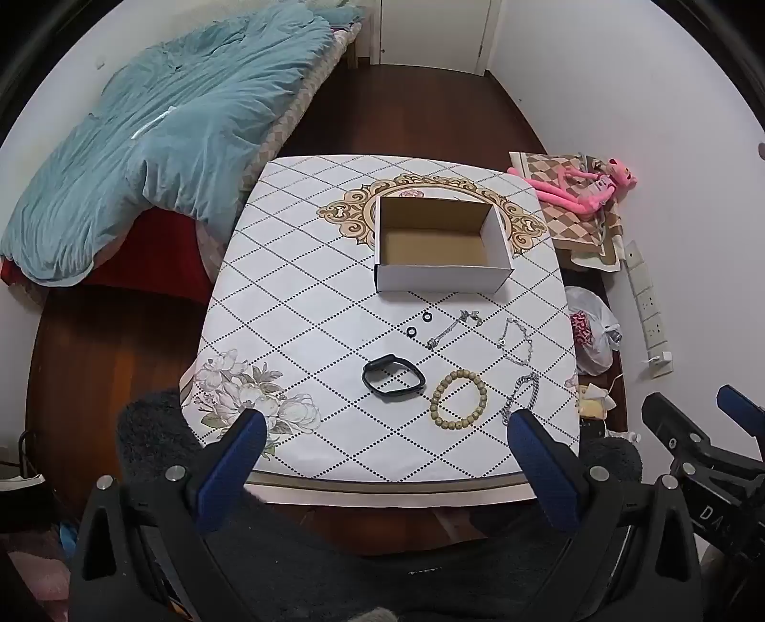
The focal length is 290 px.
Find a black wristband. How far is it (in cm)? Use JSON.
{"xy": [383, 361], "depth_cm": 36.3}
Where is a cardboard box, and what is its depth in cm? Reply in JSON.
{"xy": [434, 245], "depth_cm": 44.3}
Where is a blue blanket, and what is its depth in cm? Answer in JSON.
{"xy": [181, 149], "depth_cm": 34.7}
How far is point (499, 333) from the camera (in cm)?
39.5
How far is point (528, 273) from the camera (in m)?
0.435
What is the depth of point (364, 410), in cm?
35.3
